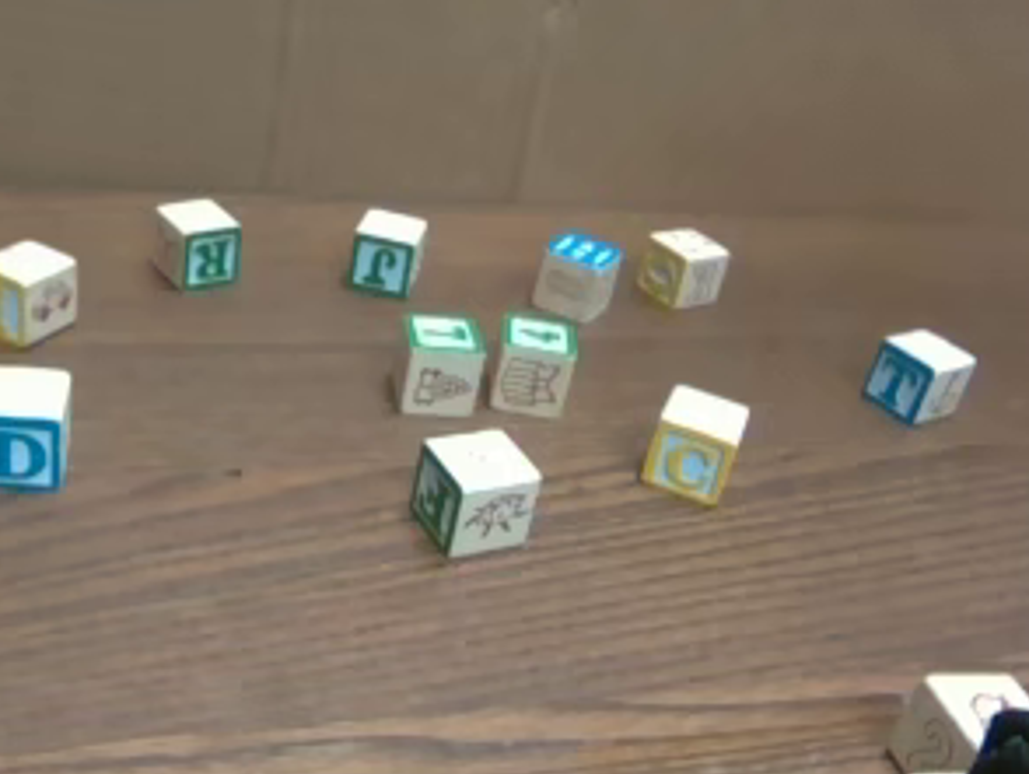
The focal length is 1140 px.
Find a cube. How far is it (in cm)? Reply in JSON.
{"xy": [918, 379], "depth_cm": 50.2}
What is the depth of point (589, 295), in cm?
54.3
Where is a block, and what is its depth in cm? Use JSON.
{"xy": [474, 502], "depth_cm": 37.3}
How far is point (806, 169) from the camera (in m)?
0.717
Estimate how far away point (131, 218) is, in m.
0.583
